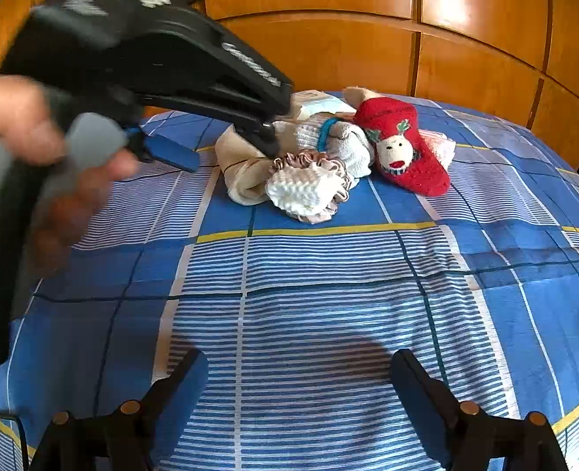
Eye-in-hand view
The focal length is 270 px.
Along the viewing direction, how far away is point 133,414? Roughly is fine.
Somewhere near 6 centimeters.
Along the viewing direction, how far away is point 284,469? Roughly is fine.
Somewhere near 8 centimeters.
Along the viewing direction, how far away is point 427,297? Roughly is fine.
Somewhere near 13 centimeters.
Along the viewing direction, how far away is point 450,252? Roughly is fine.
Somewhere near 15 centimeters.
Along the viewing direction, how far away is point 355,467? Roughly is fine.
Somewhere near 7 centimeters.
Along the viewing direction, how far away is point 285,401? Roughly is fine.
Somewhere near 10 centimeters.
